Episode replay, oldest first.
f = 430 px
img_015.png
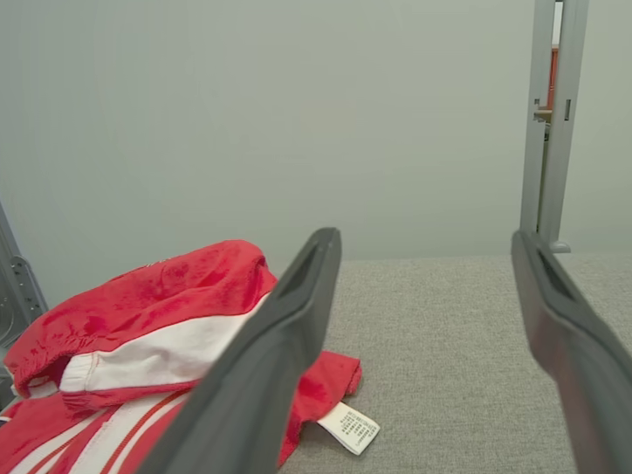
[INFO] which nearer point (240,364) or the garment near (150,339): point (240,364)
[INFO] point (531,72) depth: 615 mm
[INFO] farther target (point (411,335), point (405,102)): point (405,102)
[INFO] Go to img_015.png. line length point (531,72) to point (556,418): 563 mm
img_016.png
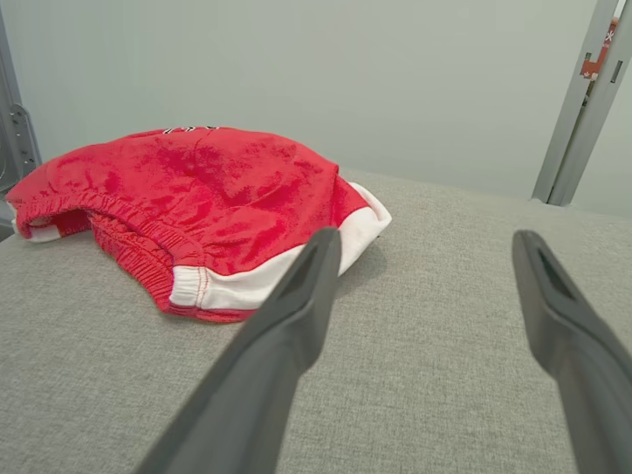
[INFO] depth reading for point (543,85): 617 mm
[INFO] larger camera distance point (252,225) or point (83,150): point (83,150)
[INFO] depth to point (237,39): 718 mm
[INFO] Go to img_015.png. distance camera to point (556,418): 244 mm
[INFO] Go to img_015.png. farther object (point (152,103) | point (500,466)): point (152,103)
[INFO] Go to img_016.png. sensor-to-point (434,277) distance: 298 mm
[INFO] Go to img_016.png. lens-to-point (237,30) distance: 710 mm
